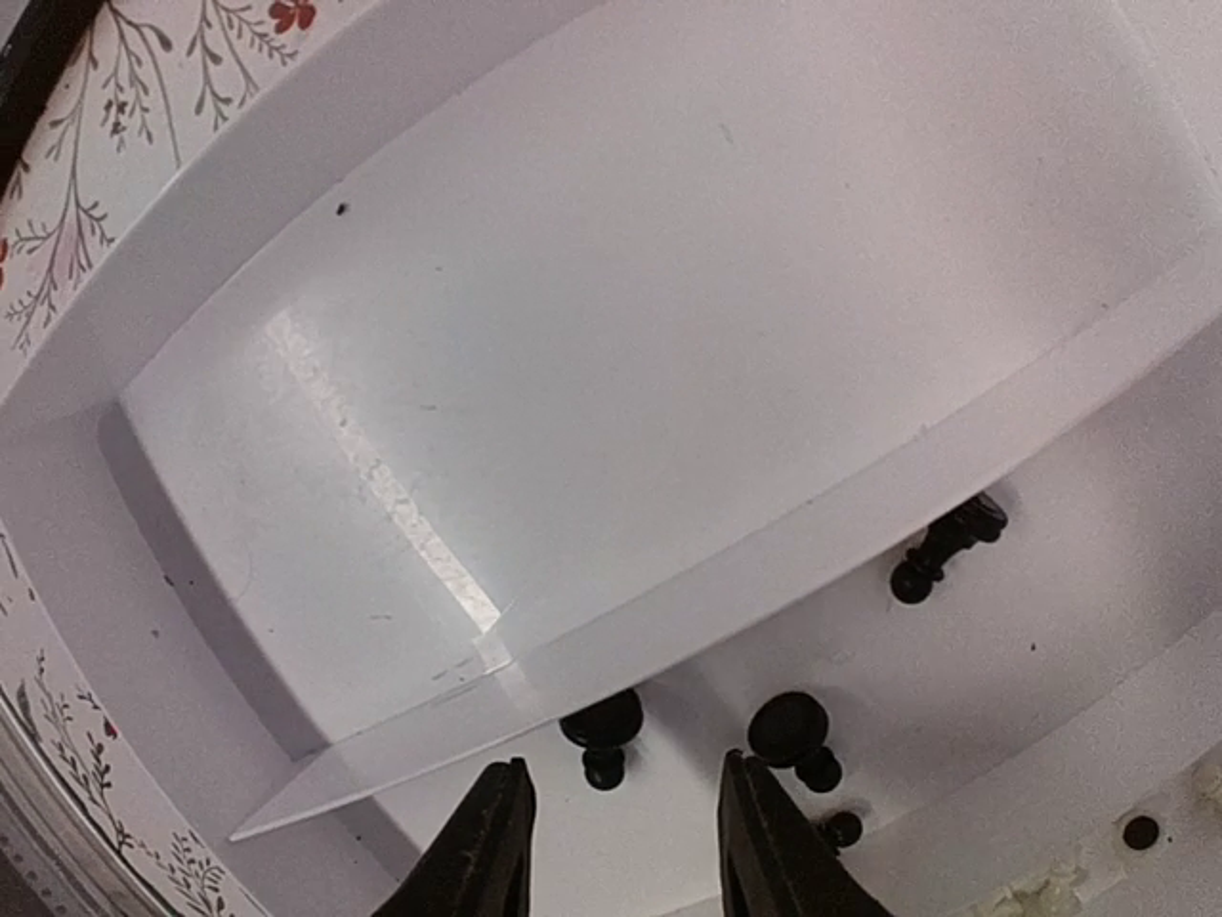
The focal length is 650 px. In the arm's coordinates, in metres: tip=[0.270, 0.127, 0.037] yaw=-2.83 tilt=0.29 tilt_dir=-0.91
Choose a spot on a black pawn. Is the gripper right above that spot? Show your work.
Black pawn: pixel (604, 726)
Spot straight below the gripper: (633, 713)
Error right in the picture ≈ -0.005 m
Error up in the picture ≈ -0.003 m
Picture right, in the arm's axes = (cos(yaw), sin(yaw)) = (cos(-2.83), sin(-2.83)) = (-0.952, -0.307)
Picture up, in the arm's axes = (-sin(yaw), cos(yaw)) = (0.307, -0.952)
Move = error right × picture right + error up × picture up = -0.005 × (-0.952, -0.307) + (-0.003) × (0.307, -0.952) = (0.004, 0.004) m
Target = tip + move = (0.270, 0.127) + (0.004, 0.004) = (0.274, 0.131) m
Length of the move = √(0.004² + 0.004²) = 0.006 m
Lined up (within 0.02 m)? 0.006 < 0.02, so yes
